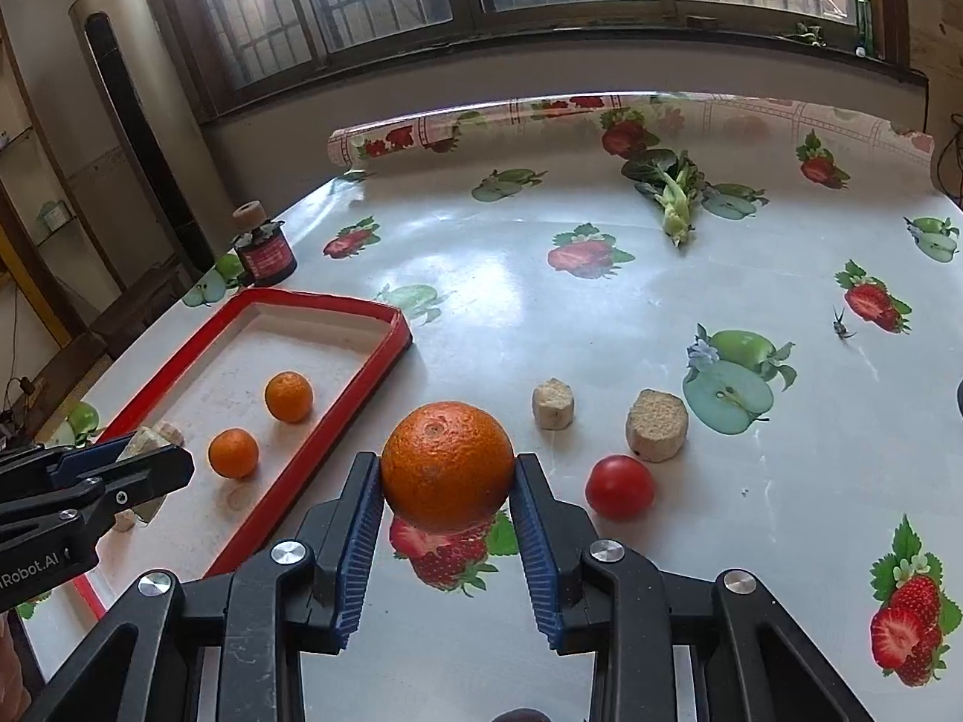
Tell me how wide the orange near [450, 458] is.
about 3.4 cm
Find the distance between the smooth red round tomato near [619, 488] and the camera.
about 19.6 cm
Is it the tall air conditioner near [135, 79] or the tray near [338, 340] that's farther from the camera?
the tall air conditioner
